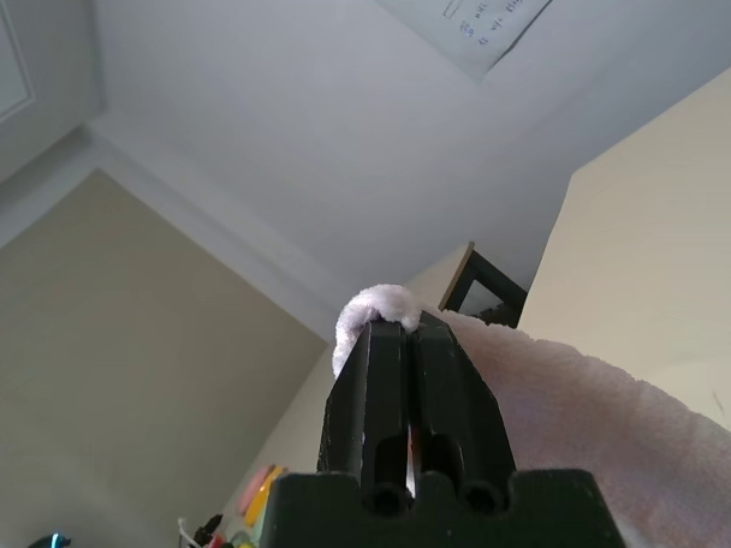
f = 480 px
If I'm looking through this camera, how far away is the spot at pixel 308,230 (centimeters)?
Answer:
207.8 centimeters
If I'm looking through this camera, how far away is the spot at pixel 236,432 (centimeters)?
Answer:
193.1 centimeters
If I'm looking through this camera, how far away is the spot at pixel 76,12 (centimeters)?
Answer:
161.9 centimeters
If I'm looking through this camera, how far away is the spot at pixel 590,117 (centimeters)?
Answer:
120.3 centimeters
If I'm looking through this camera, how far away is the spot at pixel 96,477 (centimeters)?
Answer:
169.6 centimeters
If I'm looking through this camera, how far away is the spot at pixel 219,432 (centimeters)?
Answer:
190.7 centimeters
